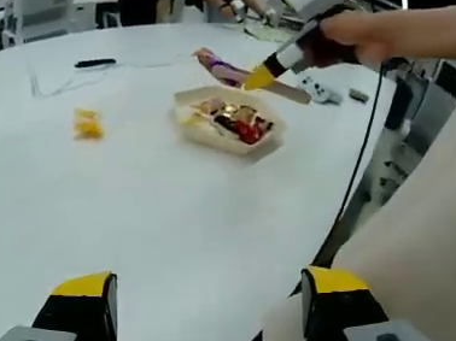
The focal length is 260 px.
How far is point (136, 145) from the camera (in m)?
0.39
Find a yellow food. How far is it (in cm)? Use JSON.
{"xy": [88, 125], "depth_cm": 38.2}
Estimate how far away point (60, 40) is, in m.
0.85
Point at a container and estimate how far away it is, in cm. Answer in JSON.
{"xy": [217, 142], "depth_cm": 40.5}
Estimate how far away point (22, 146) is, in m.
0.34
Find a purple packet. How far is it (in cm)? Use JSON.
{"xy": [217, 65], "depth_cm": 34.7}
